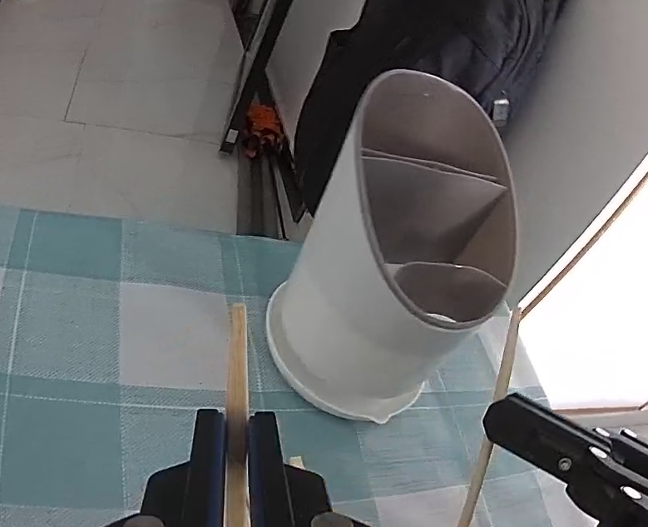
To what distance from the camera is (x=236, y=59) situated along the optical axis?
5.365ft

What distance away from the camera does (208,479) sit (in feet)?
0.277

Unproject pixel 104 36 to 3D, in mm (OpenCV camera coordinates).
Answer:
(-673, -752, 1431)

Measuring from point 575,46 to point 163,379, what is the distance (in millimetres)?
526

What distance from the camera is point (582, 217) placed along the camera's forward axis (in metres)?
0.476

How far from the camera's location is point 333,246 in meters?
0.247

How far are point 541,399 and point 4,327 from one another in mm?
401

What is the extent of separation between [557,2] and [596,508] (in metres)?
0.501

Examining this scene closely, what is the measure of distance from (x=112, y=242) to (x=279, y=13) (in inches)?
32.03

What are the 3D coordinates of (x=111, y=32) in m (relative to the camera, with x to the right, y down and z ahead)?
(-0.665, -0.784, 1.470)

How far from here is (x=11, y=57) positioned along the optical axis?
1.150 m

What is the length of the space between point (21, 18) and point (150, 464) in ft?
5.500

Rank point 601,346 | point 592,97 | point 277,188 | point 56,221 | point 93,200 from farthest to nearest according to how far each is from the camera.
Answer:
point 277,188, point 93,200, point 601,346, point 592,97, point 56,221

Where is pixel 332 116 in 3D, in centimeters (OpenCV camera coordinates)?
(1.5, -18.8, 64.5)

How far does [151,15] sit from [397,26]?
4.916ft

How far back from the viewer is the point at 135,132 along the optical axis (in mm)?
1121

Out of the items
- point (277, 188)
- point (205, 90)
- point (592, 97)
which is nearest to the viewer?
point (592, 97)

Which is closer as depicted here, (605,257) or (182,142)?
(605,257)

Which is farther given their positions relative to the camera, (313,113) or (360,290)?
(313,113)

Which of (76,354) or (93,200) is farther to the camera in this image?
(93,200)

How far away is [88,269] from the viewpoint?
11.59 inches

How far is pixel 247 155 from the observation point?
46.24 inches

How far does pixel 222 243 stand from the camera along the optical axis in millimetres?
364
